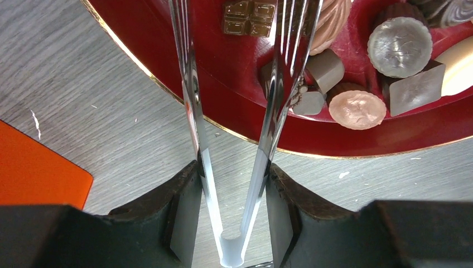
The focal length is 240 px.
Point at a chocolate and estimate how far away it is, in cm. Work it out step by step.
Position in the image: (399, 42)
Opposite edges: (374, 30), (431, 53)
Size in the image = sqrt((431 - 374)^2 + (53 - 30)^2) = 61 px
Real size ≈ 2.8 cm
Depth = focal length * real size / size in the image = 240 * 2.8 / 61 = 11.0 cm
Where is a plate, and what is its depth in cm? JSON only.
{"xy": [232, 56], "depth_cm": 12.5}
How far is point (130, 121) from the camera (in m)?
0.155
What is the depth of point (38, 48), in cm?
11.6
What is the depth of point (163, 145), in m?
0.174
